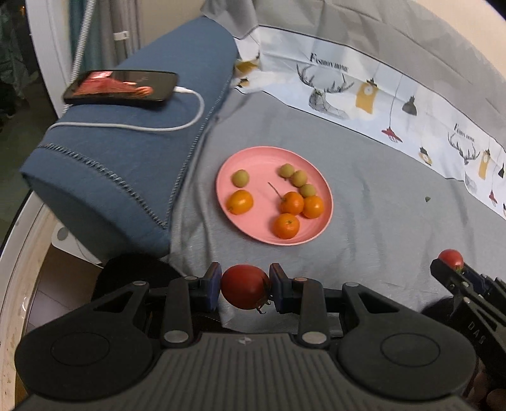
Prompt: Do you know how wide the pink plate is?
Response: Around 20.0 centimeters, I'd say.

Prompt: What's the camera's distance to the red tomato @ <245, 284>?
Response: 13.0 centimeters or so.

Prompt: Length of the straight line joining the blue cushion @ <111, 184> and the pink plate @ <261, 162>?
Response: About 28.4 centimeters apart.

